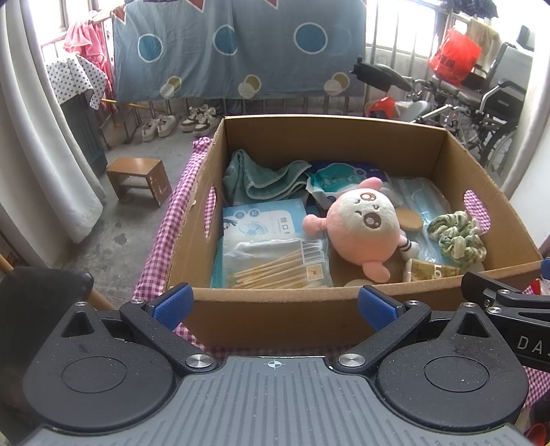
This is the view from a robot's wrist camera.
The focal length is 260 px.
1. Which has the larger distance to the camera, the surface at (55,253) or the folded teal cloth towel near (261,180)?
[A] the surface at (55,253) [B] the folded teal cloth towel near (261,180)
A
2. Which has the larger distance to the camera, the surface at (354,54) or the surface at (381,140)?
[A] the surface at (381,140) [B] the surface at (354,54)
B
3. Which has the larger distance to the camera, the surface at (276,9) or the surface at (487,125)?
[A] the surface at (276,9) [B] the surface at (487,125)
A
